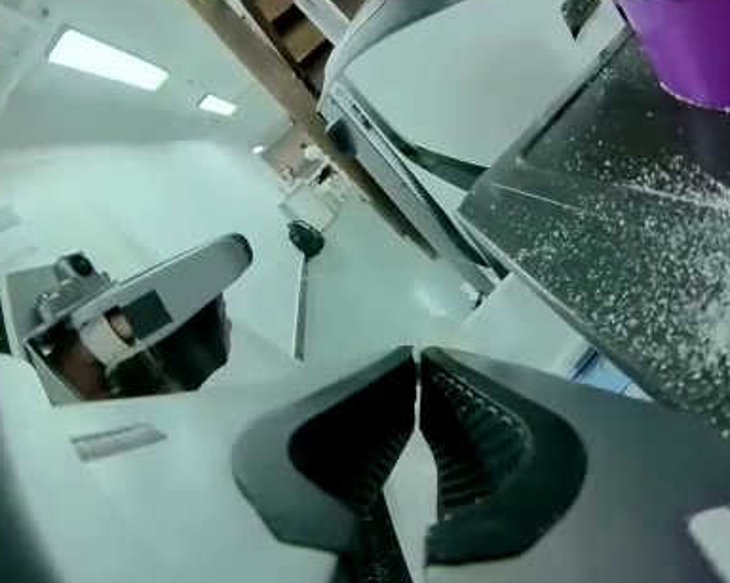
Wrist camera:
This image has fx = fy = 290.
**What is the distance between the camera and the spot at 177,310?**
149 mm.

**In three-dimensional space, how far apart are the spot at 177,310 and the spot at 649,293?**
203 mm.

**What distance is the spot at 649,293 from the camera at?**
64 mm.

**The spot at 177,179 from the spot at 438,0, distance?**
3073 mm.

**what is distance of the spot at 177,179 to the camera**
2511 mm.

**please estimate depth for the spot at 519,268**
113 mm.

